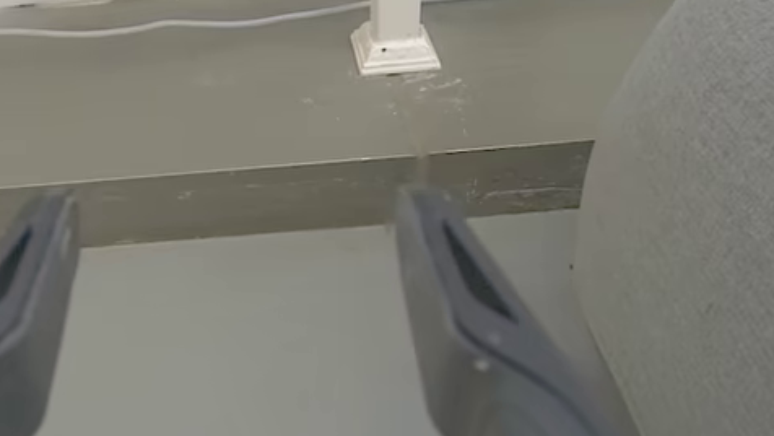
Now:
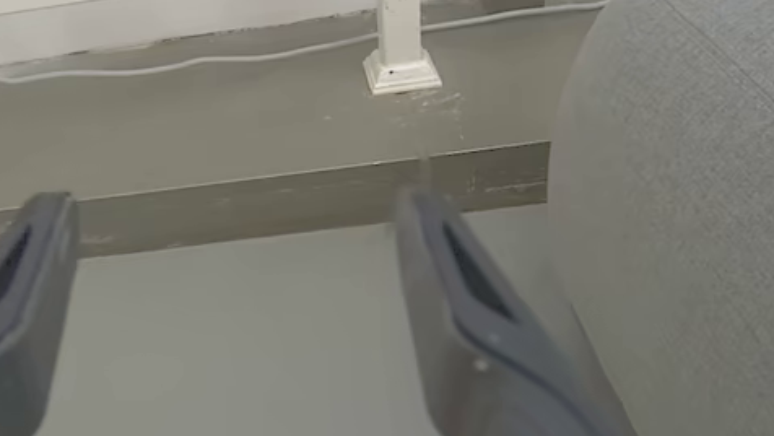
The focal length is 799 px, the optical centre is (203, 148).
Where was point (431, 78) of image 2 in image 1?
[429, 59]
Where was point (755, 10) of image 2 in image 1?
out of view
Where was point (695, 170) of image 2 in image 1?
out of view
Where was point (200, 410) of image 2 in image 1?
out of view
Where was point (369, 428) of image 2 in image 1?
out of view
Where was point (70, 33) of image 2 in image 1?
out of view
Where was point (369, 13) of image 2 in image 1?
out of view
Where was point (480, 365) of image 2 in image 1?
on the gripper
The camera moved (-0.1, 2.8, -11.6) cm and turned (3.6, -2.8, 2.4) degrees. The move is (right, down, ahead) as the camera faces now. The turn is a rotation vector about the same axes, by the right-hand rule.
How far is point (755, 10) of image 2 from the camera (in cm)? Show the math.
In image 1: out of view, so can't triangulate
Estimated depth ≈ 36.9 cm
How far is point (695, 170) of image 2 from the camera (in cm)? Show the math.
In image 1: out of view, so can't triangulate
Estimated depth ≈ 35.8 cm
